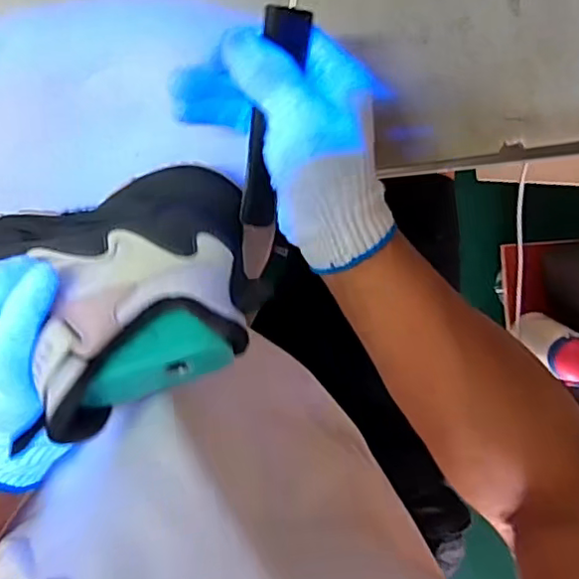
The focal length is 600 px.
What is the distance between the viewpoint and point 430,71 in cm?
39.6

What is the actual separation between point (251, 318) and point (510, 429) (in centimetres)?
35.4

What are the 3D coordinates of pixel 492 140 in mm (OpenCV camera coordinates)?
(140, -104, 407)

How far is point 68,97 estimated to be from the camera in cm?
38.7

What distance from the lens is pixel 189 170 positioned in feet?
1.25

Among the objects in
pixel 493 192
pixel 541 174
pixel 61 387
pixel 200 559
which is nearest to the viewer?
pixel 200 559

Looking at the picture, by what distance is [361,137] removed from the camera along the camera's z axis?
1.073ft

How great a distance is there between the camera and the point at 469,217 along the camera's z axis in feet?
3.58

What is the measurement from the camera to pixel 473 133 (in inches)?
15.92

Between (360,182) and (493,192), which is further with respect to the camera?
(493,192)

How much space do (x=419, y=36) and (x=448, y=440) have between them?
0.883ft

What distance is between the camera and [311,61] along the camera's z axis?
33.2 cm

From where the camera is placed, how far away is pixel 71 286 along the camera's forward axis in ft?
1.12

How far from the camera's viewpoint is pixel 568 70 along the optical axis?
39.6cm

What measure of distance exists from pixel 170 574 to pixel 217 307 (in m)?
0.14

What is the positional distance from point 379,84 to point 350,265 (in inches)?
5.18

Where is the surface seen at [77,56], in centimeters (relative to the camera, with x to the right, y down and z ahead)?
(-14.4, -15.9, 38.2)

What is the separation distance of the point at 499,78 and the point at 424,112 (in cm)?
5.6

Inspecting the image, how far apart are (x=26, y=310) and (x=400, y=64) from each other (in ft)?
0.93

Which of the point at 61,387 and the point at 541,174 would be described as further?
the point at 541,174

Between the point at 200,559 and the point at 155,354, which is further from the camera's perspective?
the point at 155,354

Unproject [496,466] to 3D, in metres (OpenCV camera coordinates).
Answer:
(0.127, 0.106, 0.395)

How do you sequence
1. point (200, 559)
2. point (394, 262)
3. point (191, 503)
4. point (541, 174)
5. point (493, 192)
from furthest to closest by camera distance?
point (493, 192), point (541, 174), point (394, 262), point (191, 503), point (200, 559)
